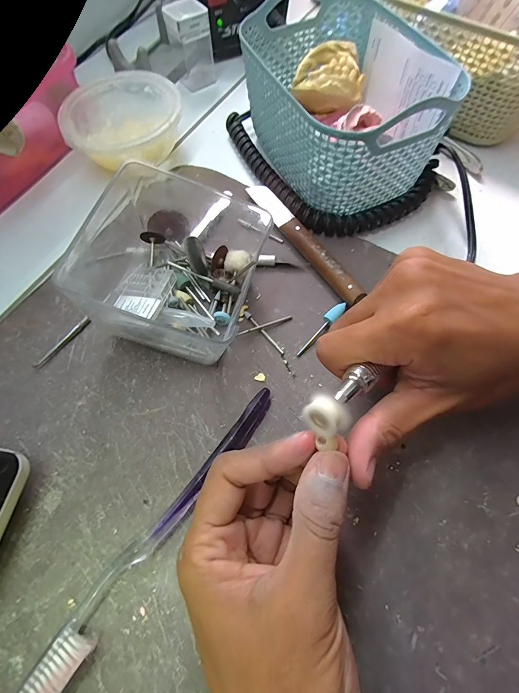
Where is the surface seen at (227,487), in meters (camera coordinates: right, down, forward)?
(-0.014, 0.062, 0.148)

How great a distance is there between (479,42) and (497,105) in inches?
1.93

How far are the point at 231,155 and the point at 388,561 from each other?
348 mm

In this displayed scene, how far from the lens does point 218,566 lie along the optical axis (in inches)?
5.42

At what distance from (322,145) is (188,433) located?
0.673 feet

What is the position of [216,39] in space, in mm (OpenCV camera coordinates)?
(-47, -334, 369)

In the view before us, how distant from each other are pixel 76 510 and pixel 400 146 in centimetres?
30.4

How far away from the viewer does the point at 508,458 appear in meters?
0.201

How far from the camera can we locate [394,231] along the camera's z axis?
0.919 ft

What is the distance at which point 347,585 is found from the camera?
6.95 inches

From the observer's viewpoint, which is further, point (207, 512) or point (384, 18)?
point (384, 18)

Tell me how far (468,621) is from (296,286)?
21.6cm

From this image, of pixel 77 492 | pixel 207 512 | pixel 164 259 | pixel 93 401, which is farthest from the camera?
pixel 164 259

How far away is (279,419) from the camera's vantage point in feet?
0.702

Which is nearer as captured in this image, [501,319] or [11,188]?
[501,319]

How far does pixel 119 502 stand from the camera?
0.642 feet

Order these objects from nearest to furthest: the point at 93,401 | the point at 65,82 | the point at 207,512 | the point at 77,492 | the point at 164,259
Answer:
the point at 207,512 → the point at 77,492 → the point at 93,401 → the point at 164,259 → the point at 65,82

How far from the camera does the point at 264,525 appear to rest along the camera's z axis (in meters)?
0.166

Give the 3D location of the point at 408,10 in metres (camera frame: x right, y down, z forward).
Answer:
(0.118, -0.266, 0.267)

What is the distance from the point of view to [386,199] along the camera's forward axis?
27.4cm

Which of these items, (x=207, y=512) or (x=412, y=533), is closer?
(x=207, y=512)

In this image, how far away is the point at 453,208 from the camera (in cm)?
29.0

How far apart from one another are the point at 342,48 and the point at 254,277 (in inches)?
8.00
